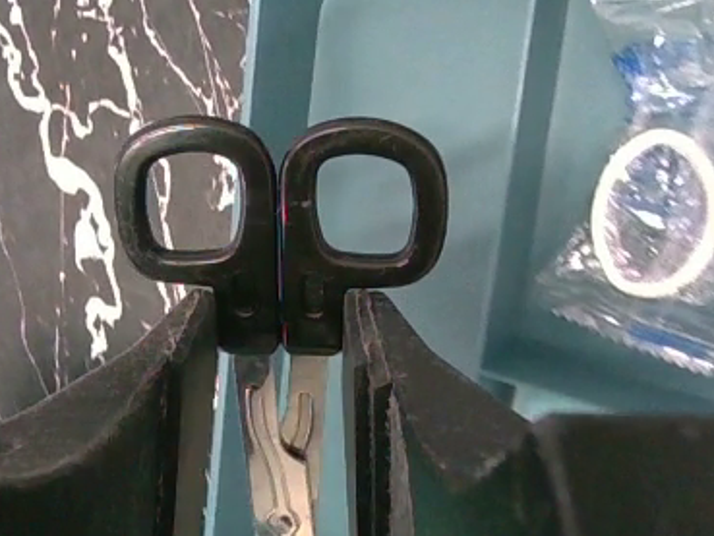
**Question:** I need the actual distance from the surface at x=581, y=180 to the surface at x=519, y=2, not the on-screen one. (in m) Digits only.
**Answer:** 0.049

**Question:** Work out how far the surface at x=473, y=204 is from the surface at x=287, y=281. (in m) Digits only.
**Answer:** 0.082

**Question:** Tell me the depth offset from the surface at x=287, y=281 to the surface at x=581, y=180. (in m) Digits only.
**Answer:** 0.050

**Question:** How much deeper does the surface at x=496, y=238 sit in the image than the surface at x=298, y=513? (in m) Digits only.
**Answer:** 0.044

